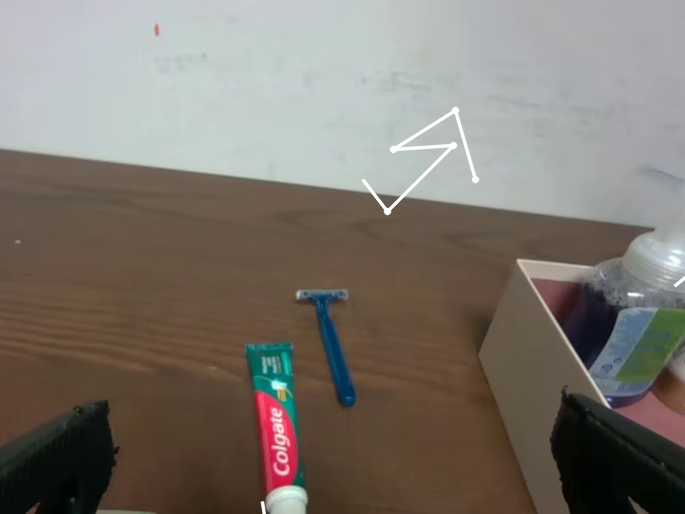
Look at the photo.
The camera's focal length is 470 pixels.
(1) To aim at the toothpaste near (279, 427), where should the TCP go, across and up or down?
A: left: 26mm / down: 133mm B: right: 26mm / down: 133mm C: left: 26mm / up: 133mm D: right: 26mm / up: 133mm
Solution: A
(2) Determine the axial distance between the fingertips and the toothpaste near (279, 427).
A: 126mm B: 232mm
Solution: A
